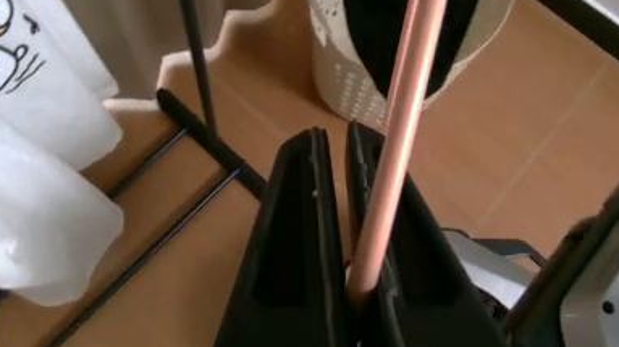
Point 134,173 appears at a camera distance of 4 ft.
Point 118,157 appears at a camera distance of 4 ft.
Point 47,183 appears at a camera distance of 2 ft.
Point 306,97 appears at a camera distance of 4 ft.
